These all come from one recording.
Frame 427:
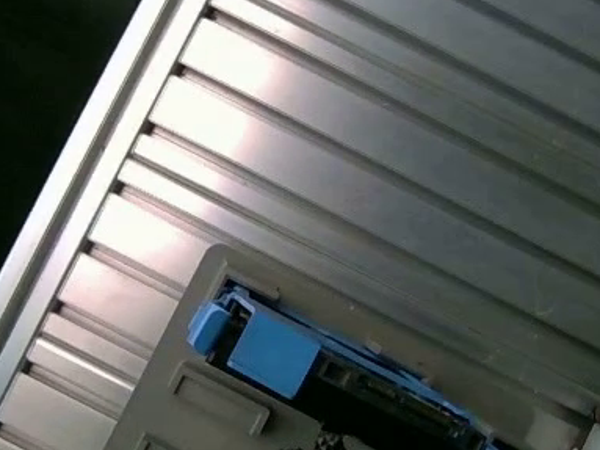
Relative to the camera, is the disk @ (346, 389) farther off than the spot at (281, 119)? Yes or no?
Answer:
no
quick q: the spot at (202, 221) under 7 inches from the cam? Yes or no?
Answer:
no
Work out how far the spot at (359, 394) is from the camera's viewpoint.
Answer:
Somewhere near 8.5 inches.
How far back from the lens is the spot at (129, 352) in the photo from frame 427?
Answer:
Around 14.2 inches.
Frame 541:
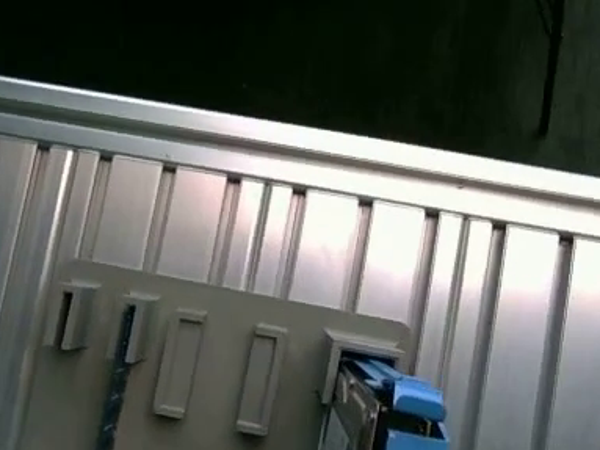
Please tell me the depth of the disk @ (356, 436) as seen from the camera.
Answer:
Estimated at 9.5 inches.
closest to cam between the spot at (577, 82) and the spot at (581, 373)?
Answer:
Going with the spot at (581, 373).
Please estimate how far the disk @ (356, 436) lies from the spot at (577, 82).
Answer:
~46.5 inches
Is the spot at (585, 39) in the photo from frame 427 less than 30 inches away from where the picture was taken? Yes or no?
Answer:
yes
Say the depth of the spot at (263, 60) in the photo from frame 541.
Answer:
Roughly 47.5 inches.
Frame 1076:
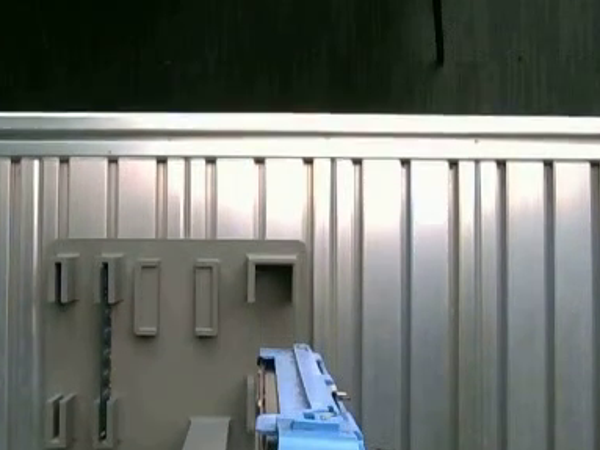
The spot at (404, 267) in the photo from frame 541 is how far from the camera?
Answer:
It's roughly 14.5 inches from the lens.
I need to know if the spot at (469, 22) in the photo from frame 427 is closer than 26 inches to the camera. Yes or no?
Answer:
yes
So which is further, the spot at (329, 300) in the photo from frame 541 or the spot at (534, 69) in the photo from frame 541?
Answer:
The spot at (534, 69) in the photo from frame 541 is farther.
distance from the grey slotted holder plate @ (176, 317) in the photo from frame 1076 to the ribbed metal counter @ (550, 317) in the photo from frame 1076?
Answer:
~12.0 inches
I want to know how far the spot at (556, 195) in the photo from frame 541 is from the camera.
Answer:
14.7 inches from the camera.
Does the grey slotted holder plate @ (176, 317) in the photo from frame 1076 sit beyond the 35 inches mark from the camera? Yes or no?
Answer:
no
